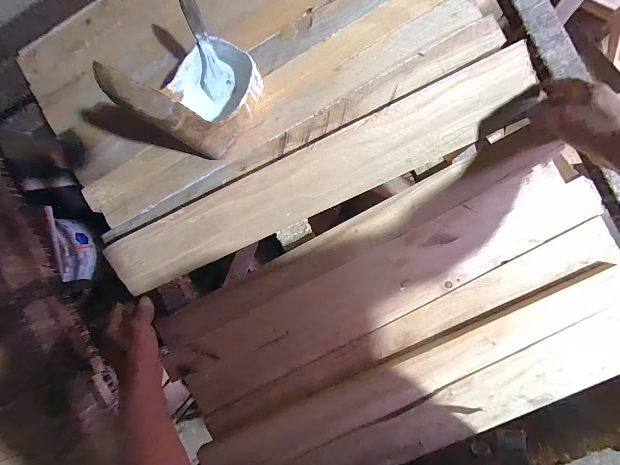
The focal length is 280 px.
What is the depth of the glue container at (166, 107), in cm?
36.0
